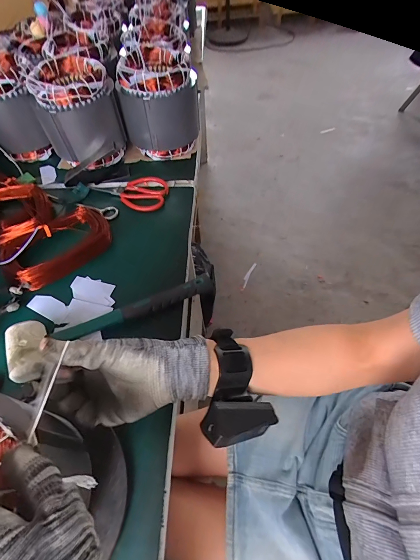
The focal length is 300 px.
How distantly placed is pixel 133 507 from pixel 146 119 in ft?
1.96

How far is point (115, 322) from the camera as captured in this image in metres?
0.41

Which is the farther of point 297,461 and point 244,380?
point 297,461

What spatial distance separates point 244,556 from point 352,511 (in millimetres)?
232

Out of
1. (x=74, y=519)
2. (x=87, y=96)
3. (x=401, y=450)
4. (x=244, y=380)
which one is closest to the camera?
(x=74, y=519)

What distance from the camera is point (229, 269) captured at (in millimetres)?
1339

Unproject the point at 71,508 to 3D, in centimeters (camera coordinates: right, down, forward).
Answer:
(-8.1, 13.4, 17.4)

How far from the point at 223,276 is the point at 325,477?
3.209 ft

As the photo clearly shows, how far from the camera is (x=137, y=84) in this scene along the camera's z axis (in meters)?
0.51

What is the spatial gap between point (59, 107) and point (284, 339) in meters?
0.54

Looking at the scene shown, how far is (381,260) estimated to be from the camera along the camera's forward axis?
1.39 meters

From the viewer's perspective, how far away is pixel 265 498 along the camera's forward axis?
431 millimetres

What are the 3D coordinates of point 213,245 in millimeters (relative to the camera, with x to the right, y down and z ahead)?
(19, -165, 1420)

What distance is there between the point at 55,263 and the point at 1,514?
38.7cm

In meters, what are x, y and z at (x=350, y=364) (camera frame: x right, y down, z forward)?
(0.154, 0.093, 0.325)

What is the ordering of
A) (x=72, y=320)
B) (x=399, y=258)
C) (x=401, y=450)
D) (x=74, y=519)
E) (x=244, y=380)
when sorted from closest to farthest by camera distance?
(x=74, y=519), (x=401, y=450), (x=244, y=380), (x=72, y=320), (x=399, y=258)

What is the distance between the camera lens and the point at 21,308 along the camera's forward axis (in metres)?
0.45

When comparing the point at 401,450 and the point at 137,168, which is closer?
the point at 401,450

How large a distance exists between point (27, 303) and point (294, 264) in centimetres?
113.9

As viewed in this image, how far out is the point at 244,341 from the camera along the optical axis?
0.32 metres

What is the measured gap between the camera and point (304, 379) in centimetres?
32.3

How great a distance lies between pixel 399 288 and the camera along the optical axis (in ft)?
4.11

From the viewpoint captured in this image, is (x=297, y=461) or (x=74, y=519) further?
(x=297, y=461)
